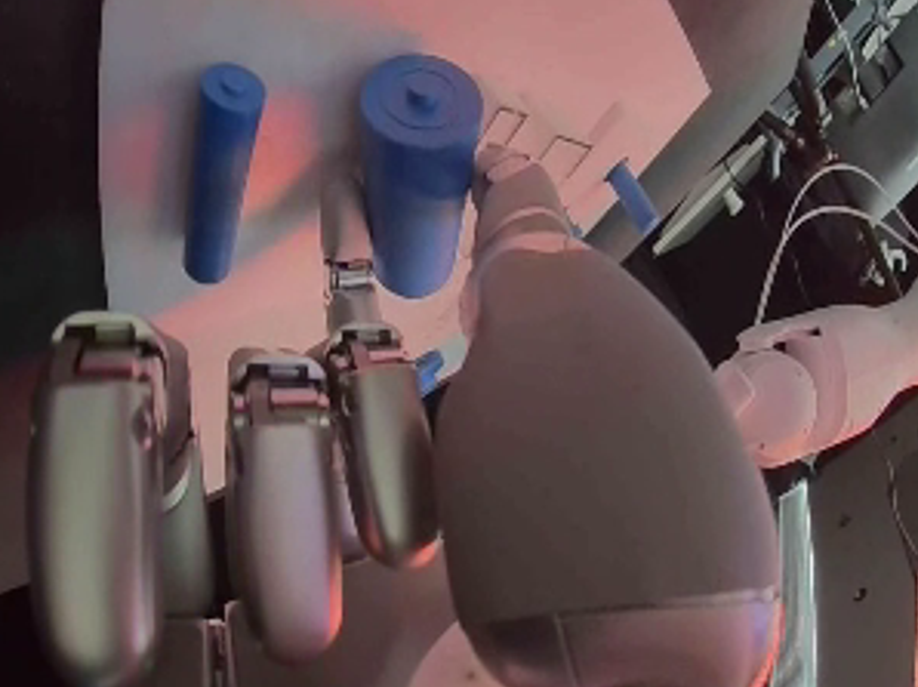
| the thin cylinder at pixel (220, 170) z-depth | 8.3 centimetres |
| the thick cylinder at pixel (417, 170) depth | 10.7 centimetres |
| the thin cylinder at pixel (220, 170) estimated length | 4.8 centimetres |
